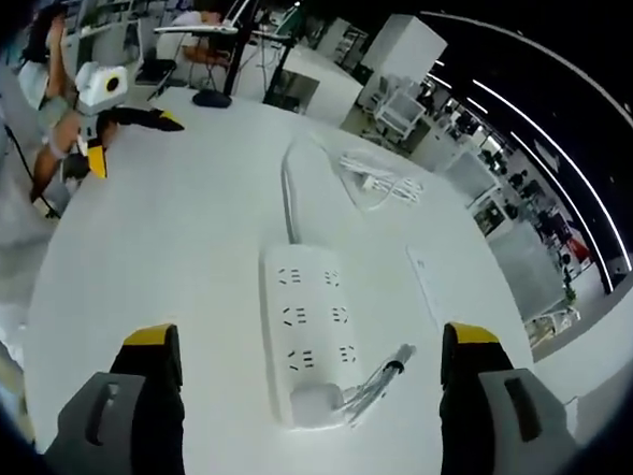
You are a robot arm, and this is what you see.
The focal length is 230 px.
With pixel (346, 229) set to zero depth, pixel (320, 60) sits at 164 centimeters.
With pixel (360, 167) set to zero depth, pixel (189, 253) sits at -23 centimeters.
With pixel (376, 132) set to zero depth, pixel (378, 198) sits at -252 centimeters.
